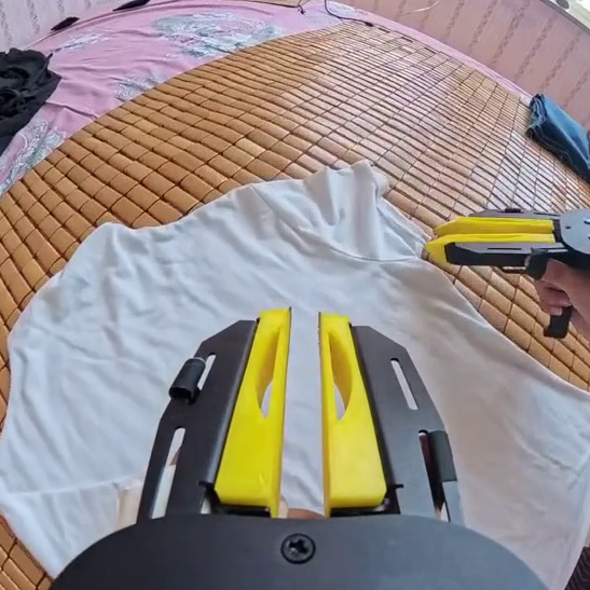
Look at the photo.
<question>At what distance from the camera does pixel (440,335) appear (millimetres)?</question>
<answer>It's 269 millimetres away.</answer>
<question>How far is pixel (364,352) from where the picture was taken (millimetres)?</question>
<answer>I'd say 96 millimetres.</answer>
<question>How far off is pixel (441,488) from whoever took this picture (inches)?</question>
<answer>2.3 inches from the camera.</answer>
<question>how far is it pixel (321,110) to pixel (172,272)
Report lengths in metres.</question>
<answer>Just about 0.335 metres.</answer>
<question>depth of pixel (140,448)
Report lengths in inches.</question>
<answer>The depth is 7.9 inches.</answer>
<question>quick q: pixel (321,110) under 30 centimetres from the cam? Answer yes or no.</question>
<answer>no</answer>
